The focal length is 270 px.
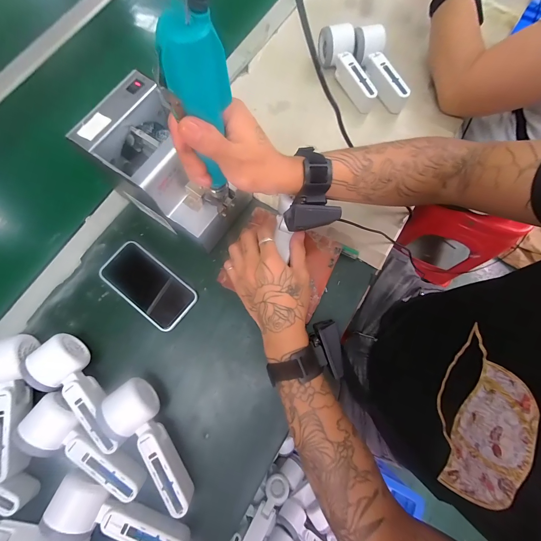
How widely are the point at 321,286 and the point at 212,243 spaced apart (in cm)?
18.1

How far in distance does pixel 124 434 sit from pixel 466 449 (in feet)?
1.223

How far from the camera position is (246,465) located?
14.06 inches

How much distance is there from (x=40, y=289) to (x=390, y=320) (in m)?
0.570

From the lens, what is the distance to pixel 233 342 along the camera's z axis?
0.407m

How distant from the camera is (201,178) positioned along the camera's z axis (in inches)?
11.17

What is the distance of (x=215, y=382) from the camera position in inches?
15.39

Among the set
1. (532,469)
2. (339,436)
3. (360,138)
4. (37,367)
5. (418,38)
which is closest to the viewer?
(532,469)

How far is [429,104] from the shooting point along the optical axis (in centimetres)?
49.6

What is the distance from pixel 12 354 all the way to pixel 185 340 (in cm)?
21.1

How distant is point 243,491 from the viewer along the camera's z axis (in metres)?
0.348

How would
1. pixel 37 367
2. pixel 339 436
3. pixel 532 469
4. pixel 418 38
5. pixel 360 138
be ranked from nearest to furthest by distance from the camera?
pixel 532 469, pixel 339 436, pixel 37 367, pixel 360 138, pixel 418 38

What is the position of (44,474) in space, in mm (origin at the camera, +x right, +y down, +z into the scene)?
(-294, 266, 354)

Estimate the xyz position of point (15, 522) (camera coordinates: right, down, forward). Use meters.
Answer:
(-0.291, 0.287, 0.310)

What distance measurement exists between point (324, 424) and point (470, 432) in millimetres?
138

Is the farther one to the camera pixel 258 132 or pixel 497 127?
pixel 497 127

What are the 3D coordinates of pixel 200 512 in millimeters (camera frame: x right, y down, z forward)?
(-87, 301, 338)

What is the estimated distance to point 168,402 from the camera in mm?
380

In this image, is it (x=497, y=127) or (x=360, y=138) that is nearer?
(x=360, y=138)

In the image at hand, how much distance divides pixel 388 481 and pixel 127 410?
63.4 centimetres

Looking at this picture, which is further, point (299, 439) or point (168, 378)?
point (168, 378)

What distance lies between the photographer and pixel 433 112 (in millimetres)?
495

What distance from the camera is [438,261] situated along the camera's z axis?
1.157 metres
